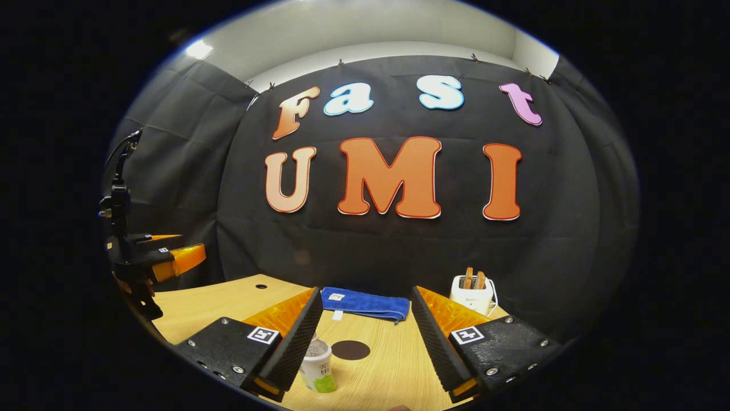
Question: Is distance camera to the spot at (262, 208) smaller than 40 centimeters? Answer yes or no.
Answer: no

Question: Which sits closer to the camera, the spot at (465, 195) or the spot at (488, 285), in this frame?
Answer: Going with the spot at (488, 285).

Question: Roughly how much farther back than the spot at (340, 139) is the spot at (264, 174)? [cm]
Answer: The spot at (264, 174) sits 11.8 centimeters further back.

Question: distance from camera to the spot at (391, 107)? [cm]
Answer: Close to 59.5 centimeters.

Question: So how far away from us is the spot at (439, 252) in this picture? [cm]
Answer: It's roughly 54.8 centimeters from the lens.

